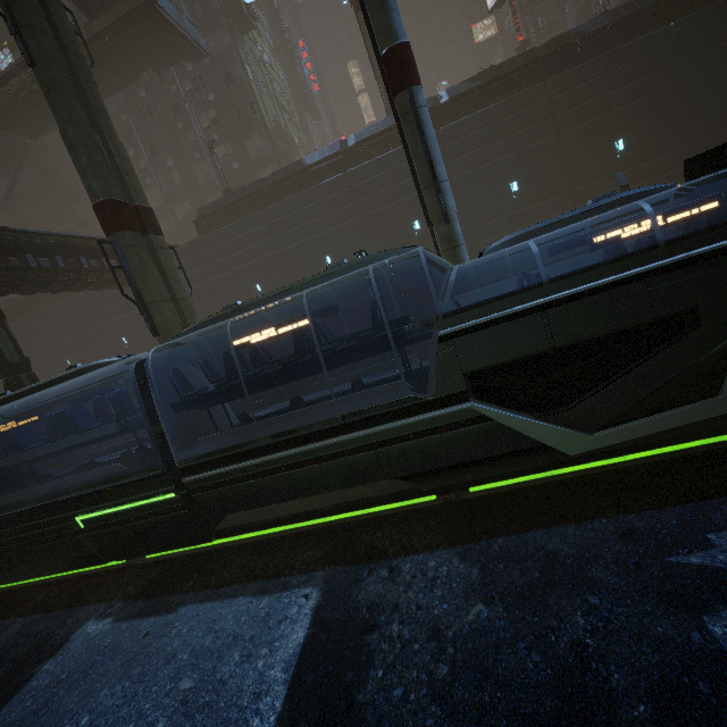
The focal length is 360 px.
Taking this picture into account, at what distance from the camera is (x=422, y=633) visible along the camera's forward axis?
5.96 metres

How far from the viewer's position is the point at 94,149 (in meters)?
12.2

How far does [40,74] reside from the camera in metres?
11.5

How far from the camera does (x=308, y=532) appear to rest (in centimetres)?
963

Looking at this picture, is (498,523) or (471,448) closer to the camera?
(471,448)

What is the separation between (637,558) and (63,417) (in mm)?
13207

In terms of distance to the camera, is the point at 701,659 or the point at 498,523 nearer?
the point at 701,659

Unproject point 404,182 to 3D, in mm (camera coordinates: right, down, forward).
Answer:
(2549, -11137, 22344)

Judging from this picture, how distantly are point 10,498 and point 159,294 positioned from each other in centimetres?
731

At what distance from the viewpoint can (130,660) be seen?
25.0ft

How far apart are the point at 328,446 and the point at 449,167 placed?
20780 millimetres

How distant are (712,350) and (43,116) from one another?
43671 millimetres

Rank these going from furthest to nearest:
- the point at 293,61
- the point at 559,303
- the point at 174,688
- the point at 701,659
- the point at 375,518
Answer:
the point at 293,61 > the point at 375,518 > the point at 174,688 > the point at 559,303 > the point at 701,659

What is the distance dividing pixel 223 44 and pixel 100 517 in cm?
4059

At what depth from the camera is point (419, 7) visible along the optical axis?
2633 inches

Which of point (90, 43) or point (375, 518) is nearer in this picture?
point (375, 518)

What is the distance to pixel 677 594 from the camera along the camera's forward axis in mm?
5188

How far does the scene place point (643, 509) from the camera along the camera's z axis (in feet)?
22.3

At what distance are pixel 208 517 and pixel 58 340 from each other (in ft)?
99.3

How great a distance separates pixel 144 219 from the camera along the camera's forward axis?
1348 cm

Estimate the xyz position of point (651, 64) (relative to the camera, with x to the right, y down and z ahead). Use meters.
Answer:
(15.00, -15.59, 18.94)

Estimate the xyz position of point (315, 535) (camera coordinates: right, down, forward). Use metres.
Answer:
(-1.27, 4.54, 9.59)

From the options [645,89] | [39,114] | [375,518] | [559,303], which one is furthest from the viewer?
[39,114]
